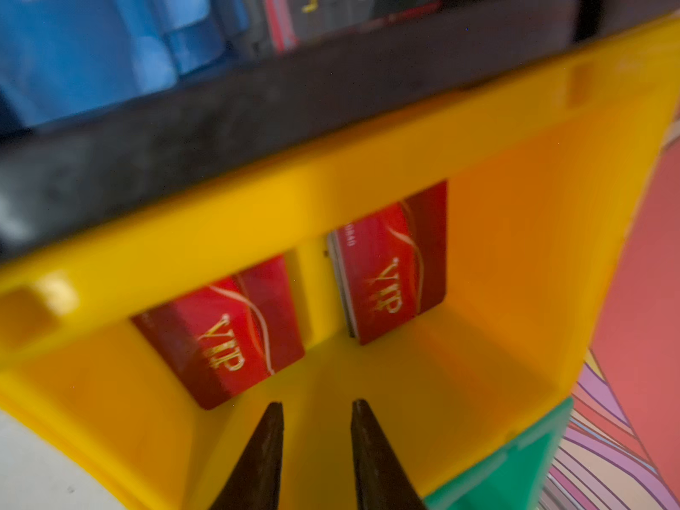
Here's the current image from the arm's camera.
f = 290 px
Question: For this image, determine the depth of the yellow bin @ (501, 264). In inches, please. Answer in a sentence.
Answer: The depth of the yellow bin @ (501, 264) is 4.7 inches.

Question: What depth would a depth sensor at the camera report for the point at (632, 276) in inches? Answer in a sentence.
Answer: The distance from the camera to the point at (632, 276) is 10.5 inches.

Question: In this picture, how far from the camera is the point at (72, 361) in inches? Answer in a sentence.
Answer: In camera coordinates, the point at (72, 361) has a depth of 3.0 inches.

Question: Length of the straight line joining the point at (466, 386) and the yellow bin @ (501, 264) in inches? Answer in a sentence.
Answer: The straight-line distance between the point at (466, 386) and the yellow bin @ (501, 264) is 1.9 inches.

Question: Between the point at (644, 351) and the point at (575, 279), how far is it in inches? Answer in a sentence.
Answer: The direct distance between the point at (575, 279) and the point at (644, 351) works out to 11.1 inches.

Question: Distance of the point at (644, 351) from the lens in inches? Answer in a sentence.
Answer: The z-distance from the camera to the point at (644, 351) is 11.0 inches.

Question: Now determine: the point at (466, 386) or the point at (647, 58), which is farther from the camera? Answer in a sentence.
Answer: Out of the point at (466, 386) and the point at (647, 58), the one further from the camera is the point at (466, 386).

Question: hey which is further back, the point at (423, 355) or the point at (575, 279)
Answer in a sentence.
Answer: Of the two, the point at (423, 355) and the point at (575, 279), the farther is the point at (423, 355).

